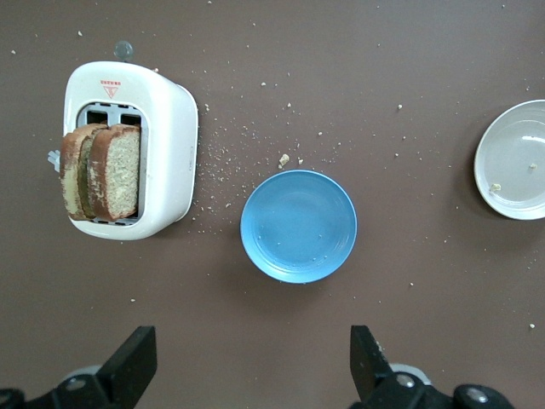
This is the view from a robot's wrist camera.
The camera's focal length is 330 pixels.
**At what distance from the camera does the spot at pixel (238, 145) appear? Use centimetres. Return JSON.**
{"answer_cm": 56.0}

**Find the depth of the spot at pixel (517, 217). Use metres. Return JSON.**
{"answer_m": 0.560}

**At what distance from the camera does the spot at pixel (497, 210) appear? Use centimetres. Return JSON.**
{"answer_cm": 55.7}

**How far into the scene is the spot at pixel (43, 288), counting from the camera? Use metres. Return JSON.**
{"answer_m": 0.604}

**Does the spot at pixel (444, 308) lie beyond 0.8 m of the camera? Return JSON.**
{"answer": false}

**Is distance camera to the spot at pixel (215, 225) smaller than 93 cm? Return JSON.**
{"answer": true}

